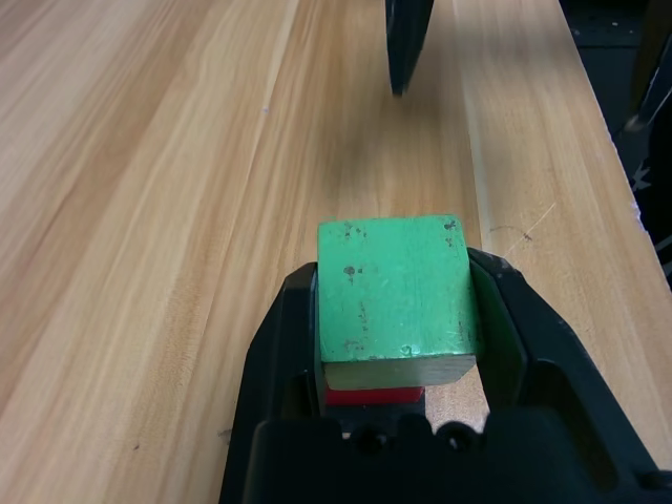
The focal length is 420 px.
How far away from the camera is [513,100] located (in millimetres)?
291

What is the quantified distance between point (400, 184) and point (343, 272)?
0.491ft

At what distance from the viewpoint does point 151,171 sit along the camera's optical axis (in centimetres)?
26.4

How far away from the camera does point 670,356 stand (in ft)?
0.625

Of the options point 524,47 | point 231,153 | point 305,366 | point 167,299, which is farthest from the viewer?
point 524,47

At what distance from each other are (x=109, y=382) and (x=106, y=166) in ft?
0.480

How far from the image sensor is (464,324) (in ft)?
0.349

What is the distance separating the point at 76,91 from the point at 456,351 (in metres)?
0.339

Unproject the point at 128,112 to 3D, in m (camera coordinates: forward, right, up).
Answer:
(0.296, -0.148, 0.102)

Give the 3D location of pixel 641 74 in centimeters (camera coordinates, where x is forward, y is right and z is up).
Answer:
(13.8, 10.2, 6.1)

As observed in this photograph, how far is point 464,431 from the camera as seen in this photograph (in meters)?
0.060

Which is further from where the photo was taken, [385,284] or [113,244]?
[113,244]

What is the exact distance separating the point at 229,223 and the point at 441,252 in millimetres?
154

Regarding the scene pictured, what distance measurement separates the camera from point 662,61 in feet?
0.412

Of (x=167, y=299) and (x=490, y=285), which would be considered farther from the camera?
(x=167, y=299)

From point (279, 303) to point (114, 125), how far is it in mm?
253

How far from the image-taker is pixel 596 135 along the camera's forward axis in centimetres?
26.9

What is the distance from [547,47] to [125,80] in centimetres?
32.9

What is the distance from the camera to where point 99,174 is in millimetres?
264

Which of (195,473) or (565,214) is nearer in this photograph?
(195,473)

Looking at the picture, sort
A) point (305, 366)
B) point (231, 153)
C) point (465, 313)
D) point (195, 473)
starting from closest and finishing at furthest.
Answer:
point (305, 366)
point (465, 313)
point (195, 473)
point (231, 153)

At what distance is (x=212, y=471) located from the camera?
17.0 cm

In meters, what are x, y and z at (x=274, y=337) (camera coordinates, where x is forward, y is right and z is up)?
(0.094, -0.014, -0.019)
